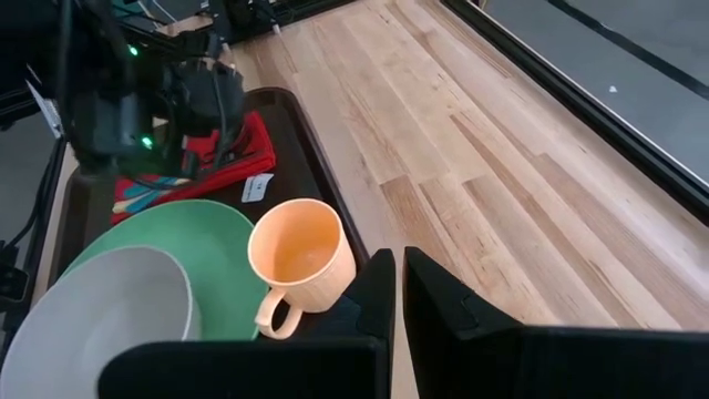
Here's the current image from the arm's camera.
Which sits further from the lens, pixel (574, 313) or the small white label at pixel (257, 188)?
small white label at pixel (257, 188)
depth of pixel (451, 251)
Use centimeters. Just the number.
38.8
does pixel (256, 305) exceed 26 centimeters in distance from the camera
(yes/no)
Yes
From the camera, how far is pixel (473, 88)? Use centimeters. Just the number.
53.3
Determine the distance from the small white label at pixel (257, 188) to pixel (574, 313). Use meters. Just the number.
0.382
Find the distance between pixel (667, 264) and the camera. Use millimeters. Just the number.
345
